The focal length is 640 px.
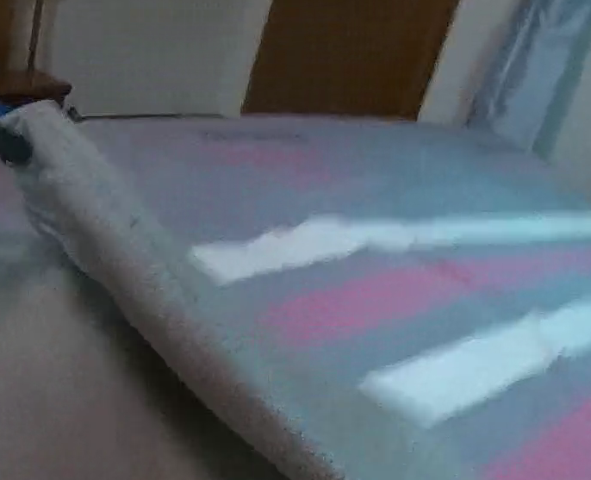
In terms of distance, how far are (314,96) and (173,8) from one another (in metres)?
0.59

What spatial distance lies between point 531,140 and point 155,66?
4.309ft

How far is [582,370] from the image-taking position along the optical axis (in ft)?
1.51

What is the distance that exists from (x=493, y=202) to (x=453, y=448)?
55.1 cm

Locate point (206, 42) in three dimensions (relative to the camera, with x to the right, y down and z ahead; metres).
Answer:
(-0.330, -0.719, 2.237)

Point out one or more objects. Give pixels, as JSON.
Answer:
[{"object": "pants", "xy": [172, 309]}]

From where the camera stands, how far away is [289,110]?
220.2cm

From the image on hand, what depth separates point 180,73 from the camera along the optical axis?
88.27 inches

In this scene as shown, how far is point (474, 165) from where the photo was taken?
0.98m

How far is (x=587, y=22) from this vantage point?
55.55 inches

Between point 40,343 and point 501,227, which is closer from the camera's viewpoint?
point 40,343

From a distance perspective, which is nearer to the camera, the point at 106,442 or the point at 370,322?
the point at 106,442

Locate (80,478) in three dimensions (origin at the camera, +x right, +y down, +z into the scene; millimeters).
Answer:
(-90, 92, 238)

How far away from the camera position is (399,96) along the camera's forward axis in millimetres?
1849

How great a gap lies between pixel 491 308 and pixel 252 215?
0.23m

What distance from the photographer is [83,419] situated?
26.6cm

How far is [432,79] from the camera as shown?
1.76 meters

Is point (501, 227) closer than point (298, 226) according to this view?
No
